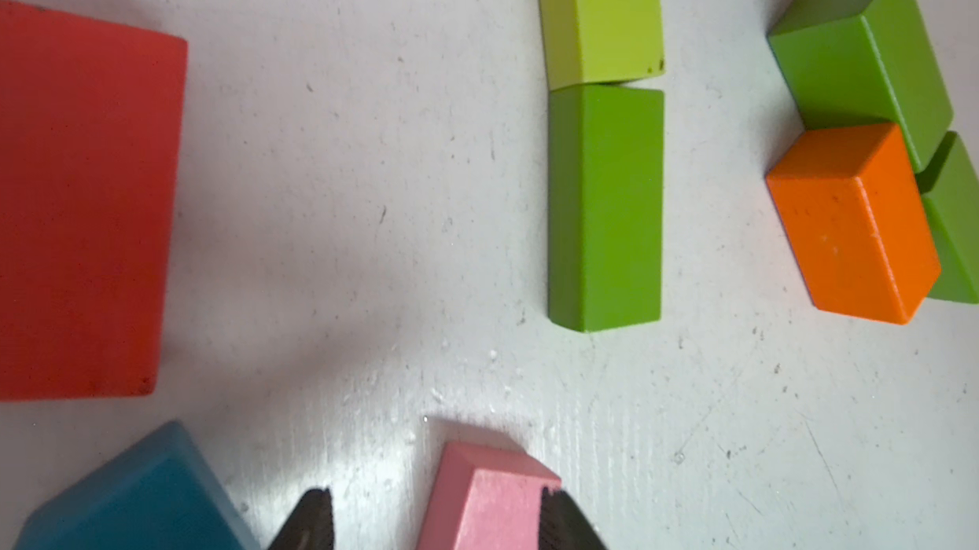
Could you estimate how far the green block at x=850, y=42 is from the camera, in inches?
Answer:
Depth: 6.5 inches.
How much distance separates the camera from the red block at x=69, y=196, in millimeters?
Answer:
90 millimeters or so.
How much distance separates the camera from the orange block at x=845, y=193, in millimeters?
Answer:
The depth is 167 millimeters.
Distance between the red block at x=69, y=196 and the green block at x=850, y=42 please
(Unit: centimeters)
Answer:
Straight line: 21.3 centimeters.
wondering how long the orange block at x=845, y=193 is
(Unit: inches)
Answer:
2.6 inches.
